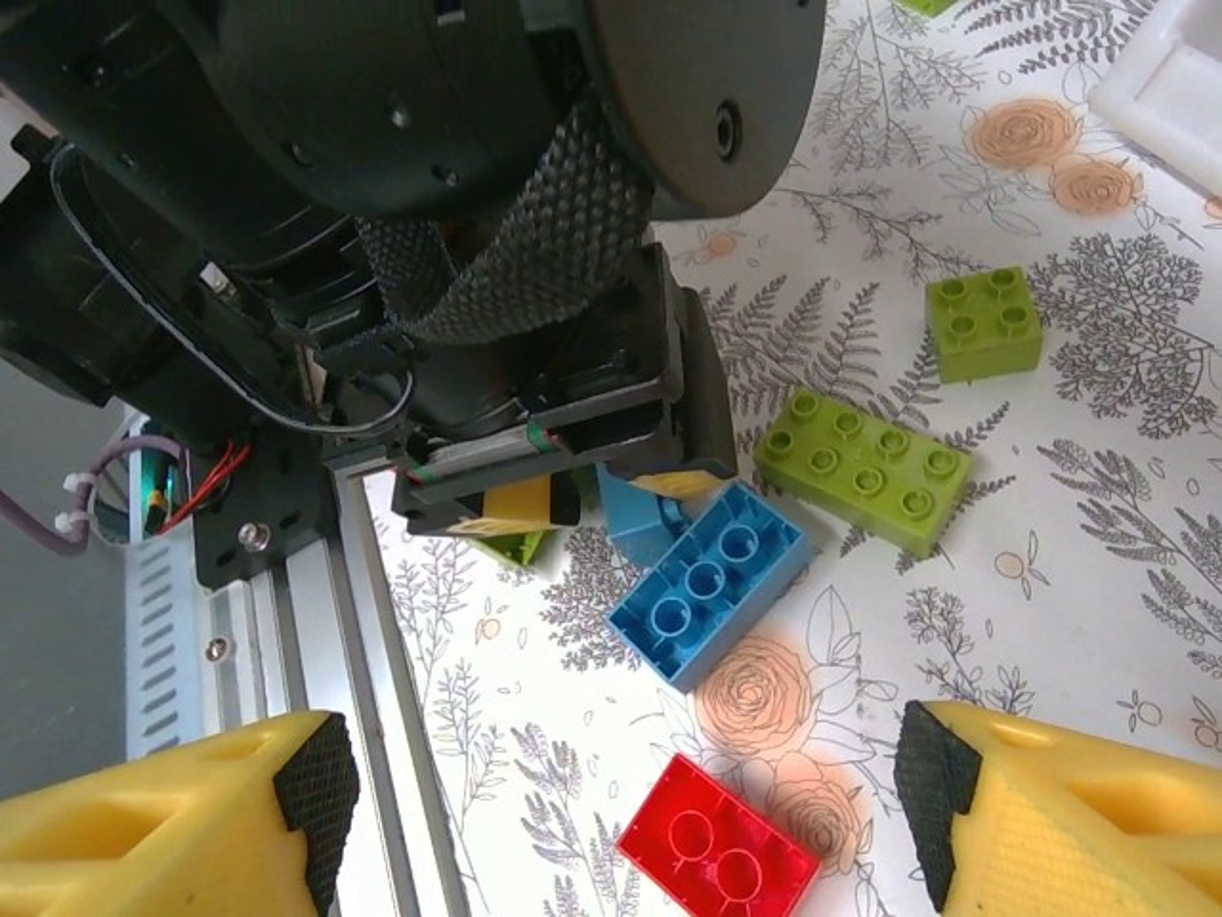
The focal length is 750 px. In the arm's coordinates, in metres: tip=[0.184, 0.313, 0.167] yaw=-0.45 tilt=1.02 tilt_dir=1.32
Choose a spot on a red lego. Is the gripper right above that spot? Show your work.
Red lego: at (736, 851)
Spot straight below the gripper: (782, 829)
Error right in the picture ≈ -0.012 m
Error up in the picture ≈ -0.005 m
Picture right, in the arm's axes = (cos(yaw), sin(yaw)) = (cos(-0.45), sin(-0.45)) = (0.900, -0.435)
Picture up, in the arm's axes = (-sin(yaw), cos(yaw)) = (0.435, 0.900)
Move = error right * picture right + error up * picture up = -0.012 * (0.900, -0.435) + (-0.005) * (0.435, 0.900) = (-0.013, 0.001) m
Goal = tip + move = (0.184, 0.313) + (-0.013, 0.001) = (0.171, 0.314) m
Length of the move = sqrt((-0.013)^2 + 0.001^2) = 0.013 m
Lined up (within 0.02 m)? 0.013 < 0.02, so yes
